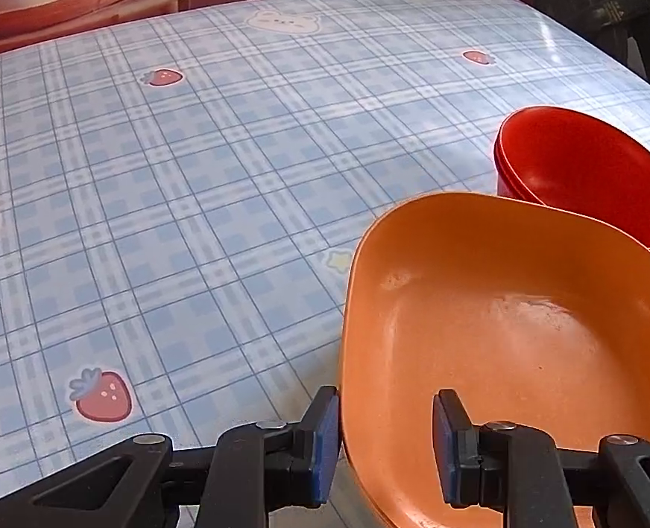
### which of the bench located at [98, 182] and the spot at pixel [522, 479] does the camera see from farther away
Farther: the bench located at [98, 182]

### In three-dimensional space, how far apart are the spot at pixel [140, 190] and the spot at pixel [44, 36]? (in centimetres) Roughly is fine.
Straight line: 38 centimetres.

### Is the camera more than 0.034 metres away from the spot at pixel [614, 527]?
Yes.

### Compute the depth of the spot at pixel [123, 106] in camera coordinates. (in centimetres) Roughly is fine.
It's about 35 centimetres away.

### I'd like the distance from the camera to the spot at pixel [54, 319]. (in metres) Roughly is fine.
The camera is 0.24 metres from the spot at pixel [54, 319].

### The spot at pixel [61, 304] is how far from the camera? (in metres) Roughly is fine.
Somewhere near 0.24 metres.

